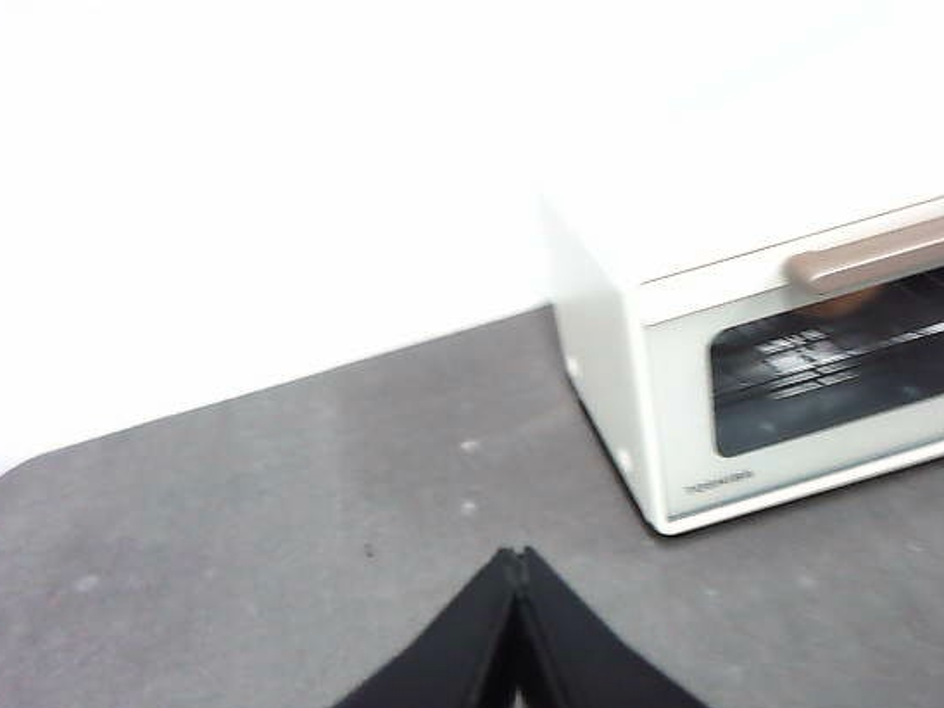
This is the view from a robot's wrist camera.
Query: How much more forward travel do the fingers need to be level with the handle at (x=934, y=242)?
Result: ~0.27 m
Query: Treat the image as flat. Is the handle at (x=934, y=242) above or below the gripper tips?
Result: above
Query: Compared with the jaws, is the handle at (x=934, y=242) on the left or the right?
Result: right
